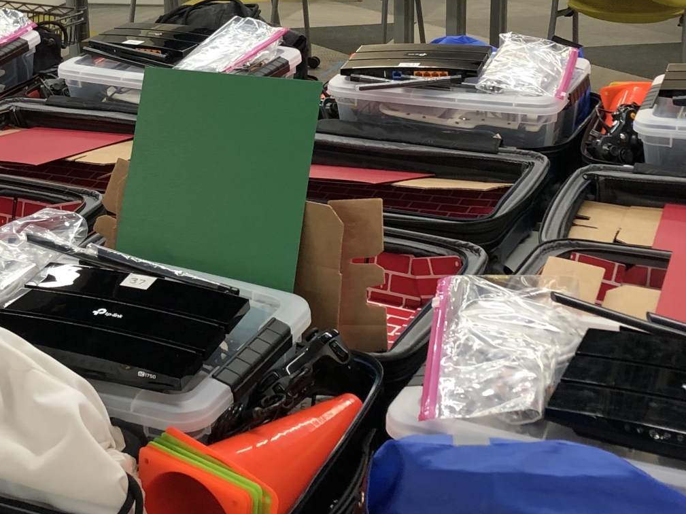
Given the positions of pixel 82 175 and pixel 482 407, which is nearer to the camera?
pixel 482 407

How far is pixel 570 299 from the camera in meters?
1.20

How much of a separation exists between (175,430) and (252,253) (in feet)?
1.02

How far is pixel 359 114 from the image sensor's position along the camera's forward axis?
207cm

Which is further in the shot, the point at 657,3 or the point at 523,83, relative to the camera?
the point at 657,3

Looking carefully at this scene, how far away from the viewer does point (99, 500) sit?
37.1 inches

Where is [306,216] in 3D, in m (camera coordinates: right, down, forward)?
(-0.04, -0.04, 1.28)

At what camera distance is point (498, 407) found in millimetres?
996

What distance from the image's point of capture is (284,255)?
4.18ft

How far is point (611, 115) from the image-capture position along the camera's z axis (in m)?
2.08

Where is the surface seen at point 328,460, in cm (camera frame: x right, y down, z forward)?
(-1, 17, 104)

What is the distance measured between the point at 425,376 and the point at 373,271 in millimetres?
239

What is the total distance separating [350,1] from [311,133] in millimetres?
5184

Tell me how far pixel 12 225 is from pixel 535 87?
0.97 meters

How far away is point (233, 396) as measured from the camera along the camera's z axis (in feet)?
3.51

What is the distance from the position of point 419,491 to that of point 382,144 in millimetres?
1095

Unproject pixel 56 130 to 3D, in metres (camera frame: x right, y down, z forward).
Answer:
(-0.53, -0.23, 2.12)

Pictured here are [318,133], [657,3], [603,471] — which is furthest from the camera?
[657,3]

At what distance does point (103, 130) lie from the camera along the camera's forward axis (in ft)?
6.94

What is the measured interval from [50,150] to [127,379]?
104cm

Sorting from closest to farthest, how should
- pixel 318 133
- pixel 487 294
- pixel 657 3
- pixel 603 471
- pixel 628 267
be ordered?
pixel 603 471
pixel 487 294
pixel 628 267
pixel 318 133
pixel 657 3

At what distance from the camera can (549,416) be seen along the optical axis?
972mm

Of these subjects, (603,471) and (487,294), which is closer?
(603,471)
